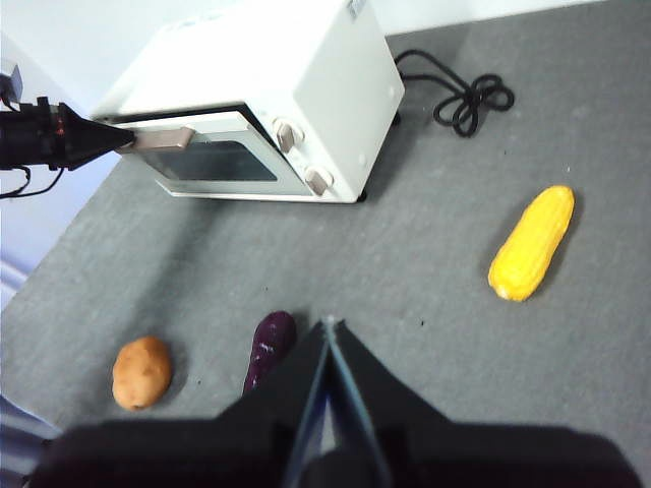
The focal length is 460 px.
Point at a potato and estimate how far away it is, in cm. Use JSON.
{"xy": [143, 365], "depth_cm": 53.3}
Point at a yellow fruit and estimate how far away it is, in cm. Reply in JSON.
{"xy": [519, 268], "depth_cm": 41.7}
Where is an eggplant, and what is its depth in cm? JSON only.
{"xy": [275, 338], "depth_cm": 49.1}
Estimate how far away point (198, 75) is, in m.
0.544
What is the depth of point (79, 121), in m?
0.515
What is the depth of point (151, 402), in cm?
53.0
